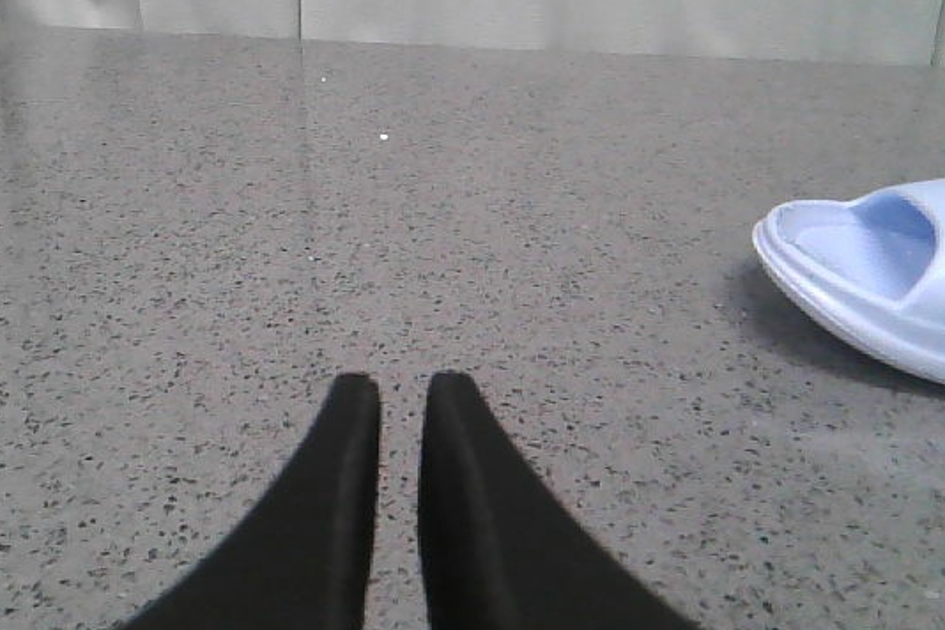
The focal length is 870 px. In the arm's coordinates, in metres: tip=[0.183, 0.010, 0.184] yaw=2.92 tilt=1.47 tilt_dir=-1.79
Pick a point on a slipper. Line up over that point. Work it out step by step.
Slipper: at (880, 268)
Going straight down, the gripper lands: below the image
Offset right in the image ≈ 0.158 m
Offset up in the image ≈ 0.158 m
Image right, in the arm's axes = (cos(yaw), sin(yaw)) = (cos(2.92), sin(2.92)) = (-0.976, 0.220)
Image up, in the arm's axes = (-sin(yaw), cos(yaw)) = (-0.220, -0.976)
Move = offset right * image right + offset up * image up = 0.158 * (-0.976, 0.220) + 0.158 * (-0.220, -0.976) = (-0.189, -0.119) m
Goal = tip + move = (0.183, 0.010) + (-0.189, -0.119) = (-0.006, -0.109) m
Length of the move = sqrt((-0.189)^2 + (-0.119)^2) = 0.223 m
Already lined up (within 0.02 m)? 0.223 >= 0.02, so no
